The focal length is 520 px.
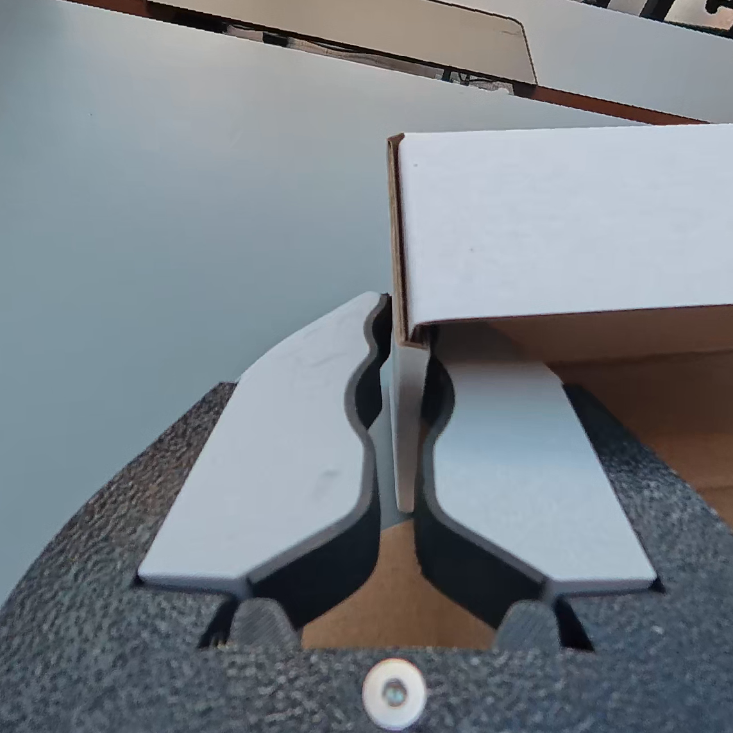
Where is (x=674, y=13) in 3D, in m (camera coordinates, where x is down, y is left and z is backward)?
(-1.602, -1.401, -2.175)

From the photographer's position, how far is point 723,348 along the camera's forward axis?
0.596 ft

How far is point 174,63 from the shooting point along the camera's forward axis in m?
0.285

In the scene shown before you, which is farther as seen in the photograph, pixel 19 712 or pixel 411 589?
pixel 411 589

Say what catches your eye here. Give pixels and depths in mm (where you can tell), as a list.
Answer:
- box (716, 219): 86 mm
- cable hatch (349, 12)
- grey table (49, 258): 206 mm

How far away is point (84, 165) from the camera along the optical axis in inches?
9.23

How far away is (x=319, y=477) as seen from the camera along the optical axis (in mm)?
78

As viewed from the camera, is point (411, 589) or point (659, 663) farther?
point (411, 589)

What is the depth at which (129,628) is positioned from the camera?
0.061 meters

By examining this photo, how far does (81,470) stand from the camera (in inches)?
6.57

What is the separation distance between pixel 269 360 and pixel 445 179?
0.048m

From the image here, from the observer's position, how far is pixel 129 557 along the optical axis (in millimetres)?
68

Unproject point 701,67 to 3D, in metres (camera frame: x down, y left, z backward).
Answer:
(-0.248, -0.279, -0.398)

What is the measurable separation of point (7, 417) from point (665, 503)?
18.5 cm

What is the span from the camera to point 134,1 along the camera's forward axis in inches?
12.38

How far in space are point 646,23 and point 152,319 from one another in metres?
0.490

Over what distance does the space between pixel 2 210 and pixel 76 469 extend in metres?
0.120
